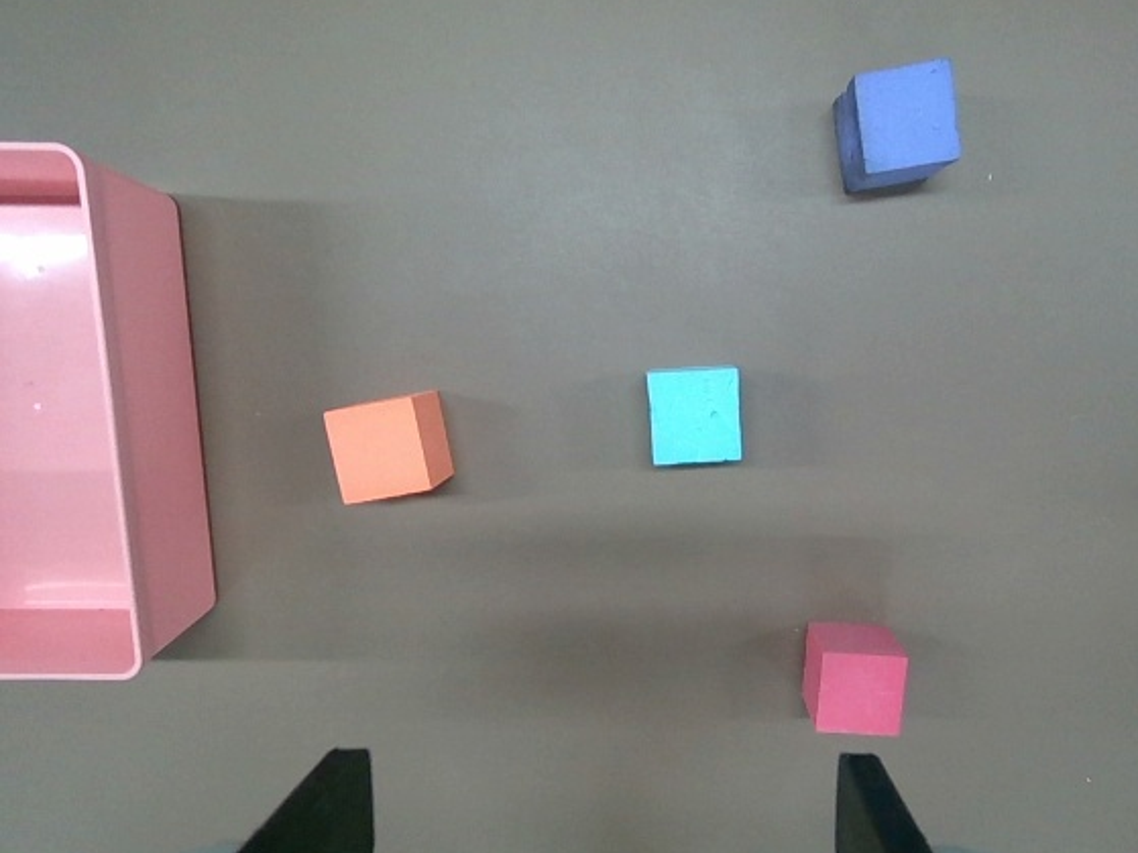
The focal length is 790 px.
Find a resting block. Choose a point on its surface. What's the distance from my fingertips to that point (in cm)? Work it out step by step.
Where the fingertips would meet: pixel (608, 771), depth ≈ 16.4 cm
Resting block: pixel (858, 662), depth ≈ 53.0 cm
Forward = object depth − fingertip depth = 53.0 − 16.4 = 36.6 cm
Right of the fingertips ≈ 14.5 cm
Down from the fingertips ≈ 6.5 cm
Distance = √(forward² + right² + down²) = √(36.6² + 14.5² + 6.5²) = 39.9 cm
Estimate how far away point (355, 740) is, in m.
0.609
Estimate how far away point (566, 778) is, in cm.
61.3
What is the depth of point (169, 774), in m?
0.616
